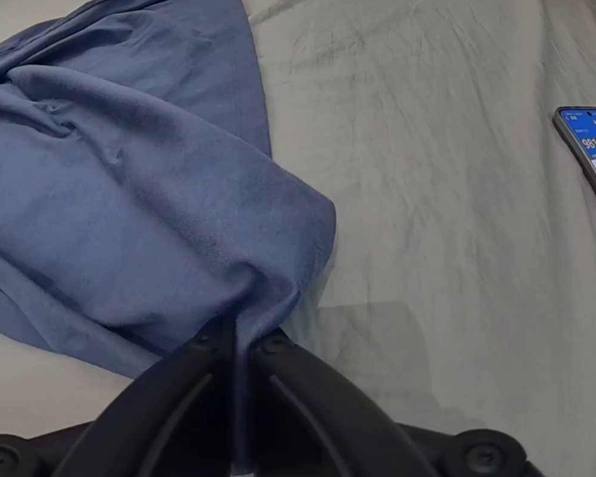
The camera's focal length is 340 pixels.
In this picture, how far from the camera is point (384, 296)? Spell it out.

fourteen centimetres

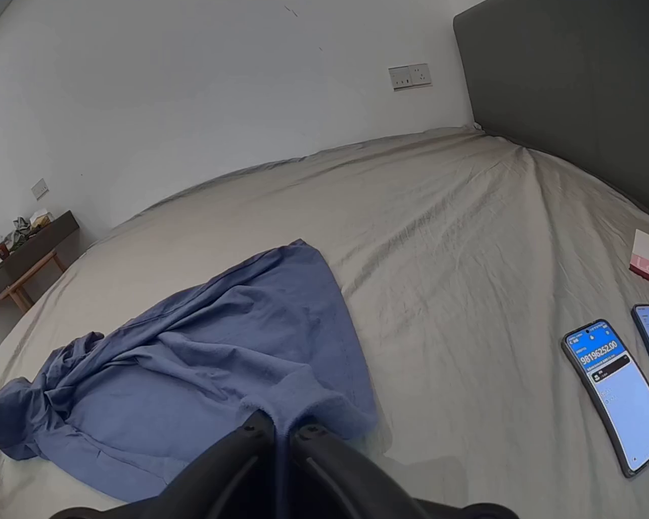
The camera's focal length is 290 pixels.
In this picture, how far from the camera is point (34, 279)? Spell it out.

one hundred eleven centimetres

